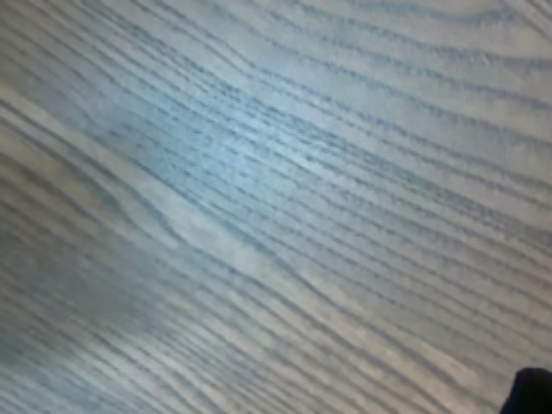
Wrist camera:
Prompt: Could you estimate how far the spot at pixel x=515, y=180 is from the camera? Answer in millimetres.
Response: Its depth is about 283 mm.

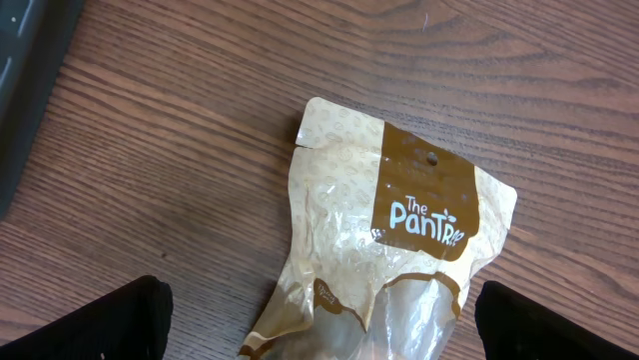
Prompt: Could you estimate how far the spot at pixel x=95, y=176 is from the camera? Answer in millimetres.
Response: Its depth is about 204 mm.

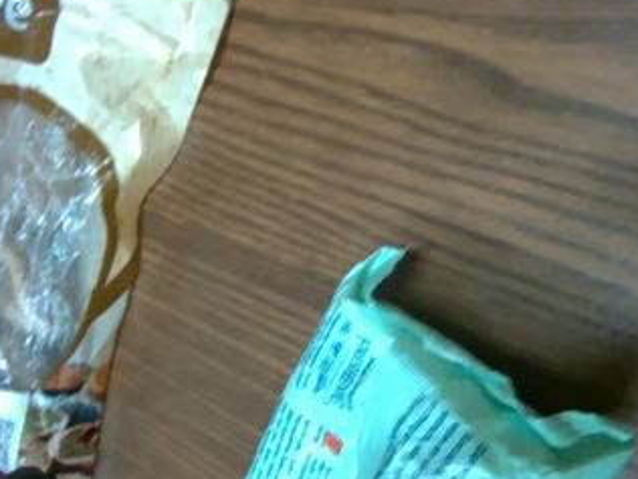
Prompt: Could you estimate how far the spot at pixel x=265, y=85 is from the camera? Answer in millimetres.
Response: Its depth is about 194 mm.

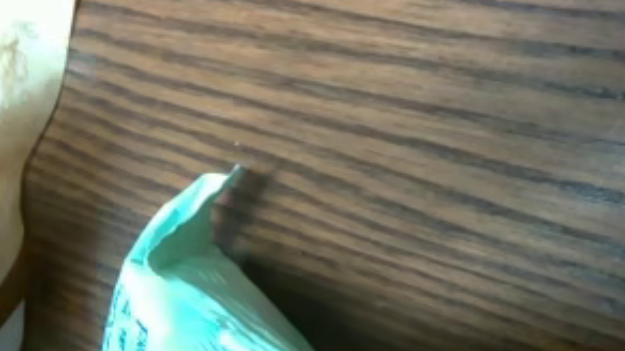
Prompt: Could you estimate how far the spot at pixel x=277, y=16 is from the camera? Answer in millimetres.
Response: Its depth is about 114 mm.

